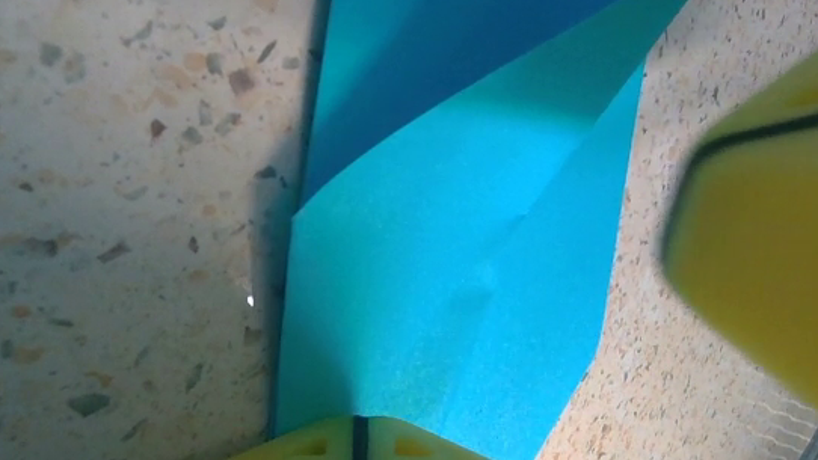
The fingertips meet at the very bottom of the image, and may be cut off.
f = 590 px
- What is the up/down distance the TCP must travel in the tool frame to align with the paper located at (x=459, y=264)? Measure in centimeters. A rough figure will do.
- up: 2 centimeters
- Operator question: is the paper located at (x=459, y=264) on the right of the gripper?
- yes
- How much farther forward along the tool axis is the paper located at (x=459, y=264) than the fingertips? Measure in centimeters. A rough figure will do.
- about 2 centimeters
